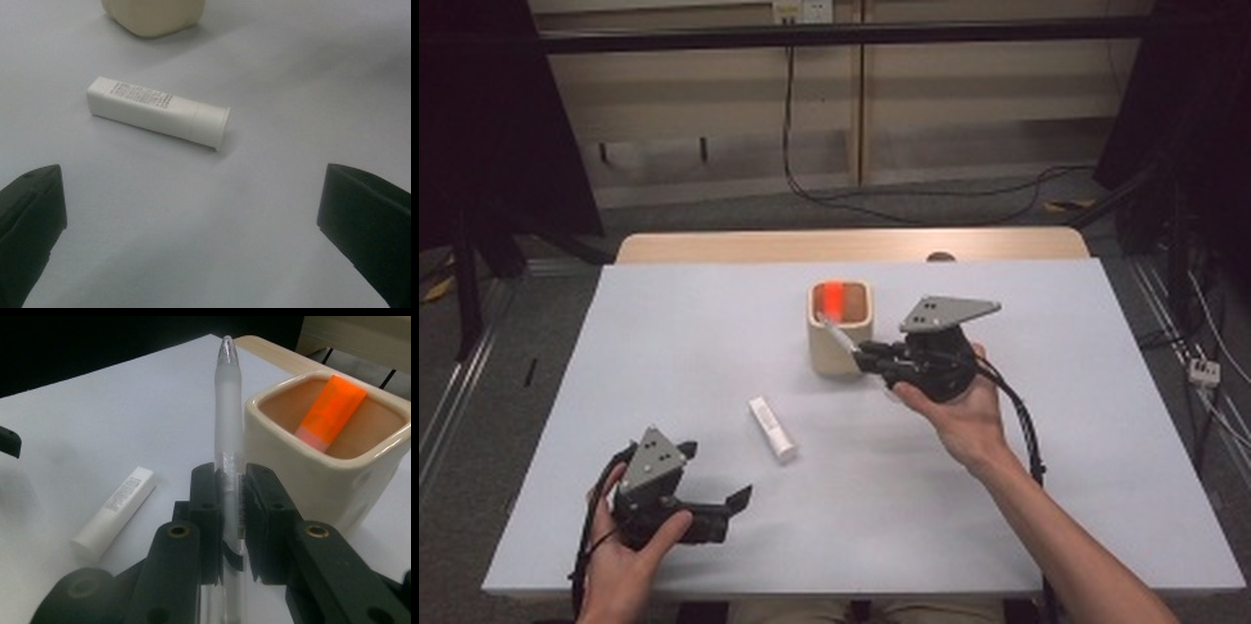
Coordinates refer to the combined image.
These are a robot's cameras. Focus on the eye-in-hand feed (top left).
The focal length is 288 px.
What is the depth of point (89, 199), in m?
0.15
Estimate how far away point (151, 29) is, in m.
0.25
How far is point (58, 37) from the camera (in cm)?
25.4
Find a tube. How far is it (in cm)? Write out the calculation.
Location: (158, 111)
Opposite edges: (85, 94), (224, 129)
Apparent span = √((224 - 85)² + (129 - 94)²) = 143 px
Real span ≈ 8.9 cm
Depth = focal length × real span / apparent span = 288 × 8.9 / 143 = 17.9 cm
